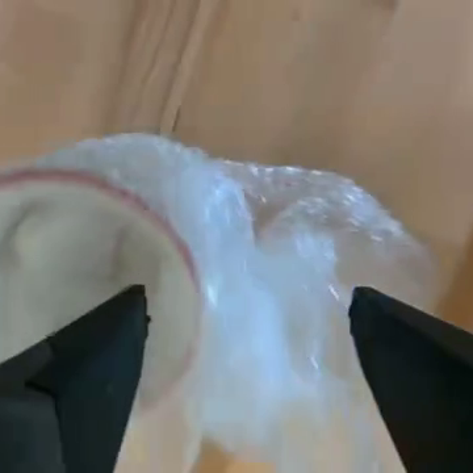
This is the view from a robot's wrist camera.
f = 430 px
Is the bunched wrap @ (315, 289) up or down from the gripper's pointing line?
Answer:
down
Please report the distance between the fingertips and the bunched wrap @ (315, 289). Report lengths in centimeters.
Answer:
13.7
